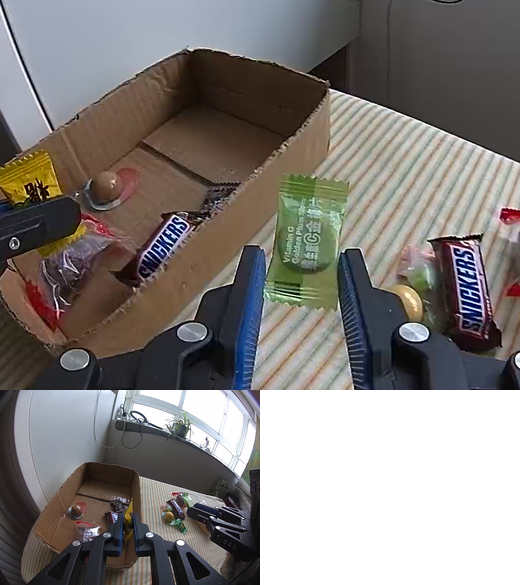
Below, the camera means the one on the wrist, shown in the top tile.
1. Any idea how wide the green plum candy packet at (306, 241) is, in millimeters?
21 millimeters
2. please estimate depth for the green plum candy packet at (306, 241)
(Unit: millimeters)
125 millimeters
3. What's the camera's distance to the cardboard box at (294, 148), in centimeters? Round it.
24 centimeters
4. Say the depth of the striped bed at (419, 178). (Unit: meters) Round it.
0.29 meters
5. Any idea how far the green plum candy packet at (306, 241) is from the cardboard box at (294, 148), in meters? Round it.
0.12 meters
